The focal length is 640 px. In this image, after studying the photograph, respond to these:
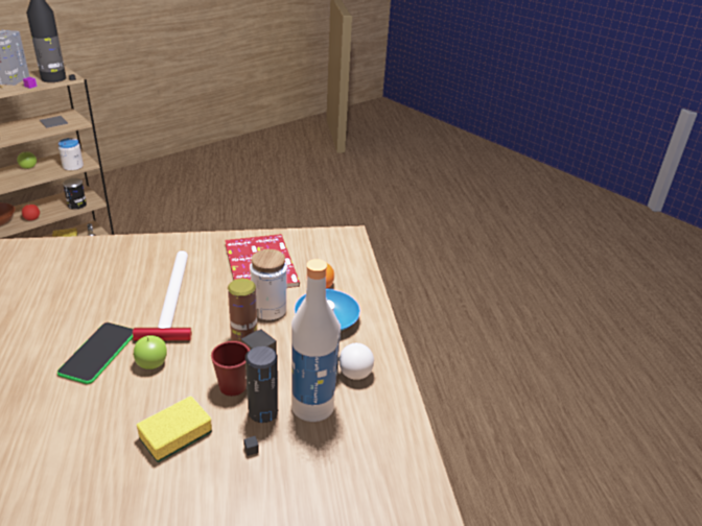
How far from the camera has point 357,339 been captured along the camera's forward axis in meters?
1.289

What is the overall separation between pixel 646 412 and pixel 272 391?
170.8 cm

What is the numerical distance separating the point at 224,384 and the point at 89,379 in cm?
25.1

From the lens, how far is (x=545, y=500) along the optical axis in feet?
6.419

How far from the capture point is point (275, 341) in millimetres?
1199

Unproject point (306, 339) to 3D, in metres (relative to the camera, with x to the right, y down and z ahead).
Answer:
(-0.070, 0.120, 1.003)

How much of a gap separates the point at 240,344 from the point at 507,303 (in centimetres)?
183.4

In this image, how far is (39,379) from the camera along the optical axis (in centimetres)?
114.5

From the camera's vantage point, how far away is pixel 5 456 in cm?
100.3

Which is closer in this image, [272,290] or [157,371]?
[157,371]

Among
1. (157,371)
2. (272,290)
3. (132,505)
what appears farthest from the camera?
(272,290)

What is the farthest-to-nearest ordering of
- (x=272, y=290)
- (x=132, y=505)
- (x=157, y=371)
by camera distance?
(x=272, y=290), (x=157, y=371), (x=132, y=505)

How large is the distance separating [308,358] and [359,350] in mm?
166

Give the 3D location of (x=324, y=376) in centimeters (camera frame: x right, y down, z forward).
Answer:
(-4.4, 18.6, 105.1)

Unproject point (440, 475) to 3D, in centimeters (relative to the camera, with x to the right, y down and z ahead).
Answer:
(14.1, 33.8, 102.9)

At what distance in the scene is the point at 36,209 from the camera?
2.424 meters

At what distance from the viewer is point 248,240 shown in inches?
60.81

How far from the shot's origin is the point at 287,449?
1052 mm

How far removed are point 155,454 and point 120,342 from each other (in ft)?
0.987

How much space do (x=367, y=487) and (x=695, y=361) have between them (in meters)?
1.991

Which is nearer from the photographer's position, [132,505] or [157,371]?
[132,505]

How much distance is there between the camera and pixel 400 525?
0.951 meters
